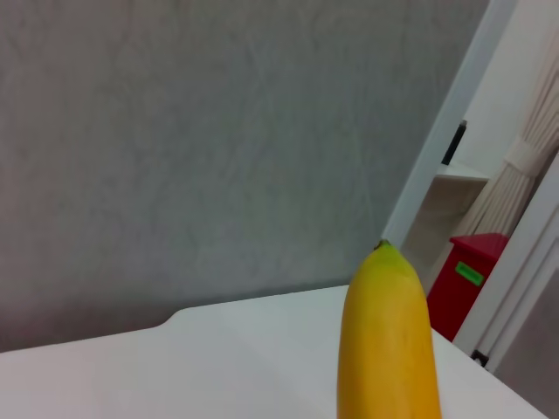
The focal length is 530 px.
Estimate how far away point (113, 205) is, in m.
0.504
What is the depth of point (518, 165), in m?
1.981
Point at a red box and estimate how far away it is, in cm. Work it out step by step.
Pixel: (472, 259)
Opposite edges: (442, 268), (481, 290)
Span in pixels = √((481 − 442)² + (290 − 268)²) = 45 px
Actual span ≈ 14.0 cm
Distance from the camera = focal length × actual span / span in pixels = 530 × 14.0 / 45 = 164.9 cm
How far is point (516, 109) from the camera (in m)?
2.037
